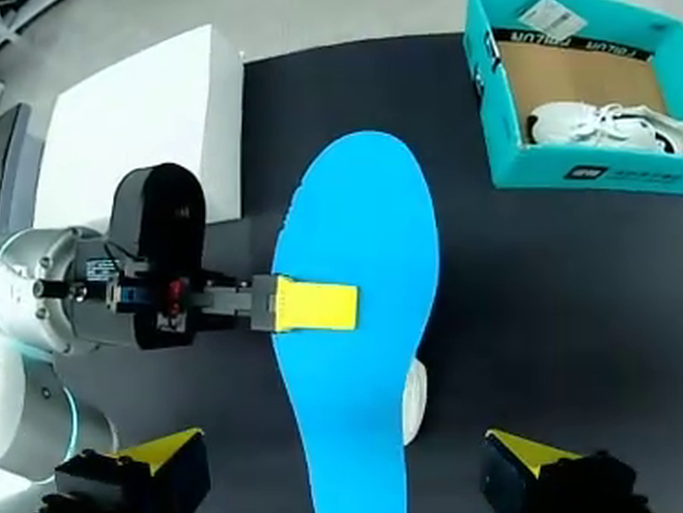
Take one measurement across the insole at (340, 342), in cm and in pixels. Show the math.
Real size ≈ 7.7 cm
Edges: (273, 342), (420, 342)
Size in pixels = 420 - 273 = 147 px
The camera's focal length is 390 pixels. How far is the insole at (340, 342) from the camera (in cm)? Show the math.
Distance from the camera = focal length × real size / size in pixels = 390 × 7.7 / 147 = 20.4 cm
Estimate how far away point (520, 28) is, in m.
0.477
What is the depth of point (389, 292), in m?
0.193
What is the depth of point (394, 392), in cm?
19.6
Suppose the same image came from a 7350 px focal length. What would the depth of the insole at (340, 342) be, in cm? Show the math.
Distance from the camera = focal length × real size / size in pixels = 7350 × 7.7 / 147 = 385.0 cm
